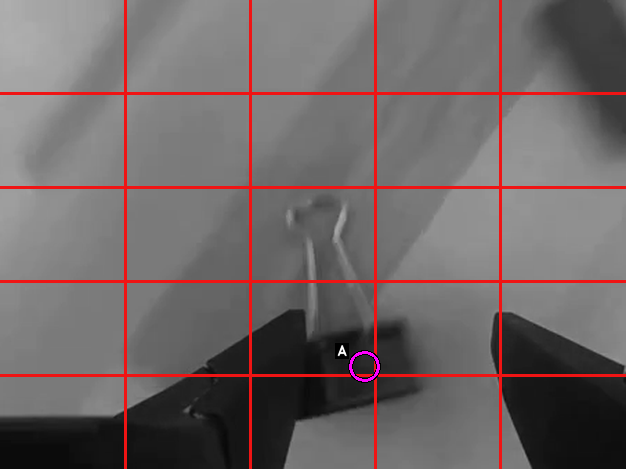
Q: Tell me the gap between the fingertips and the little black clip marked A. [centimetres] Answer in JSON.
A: {"answer_cm": 1.4}
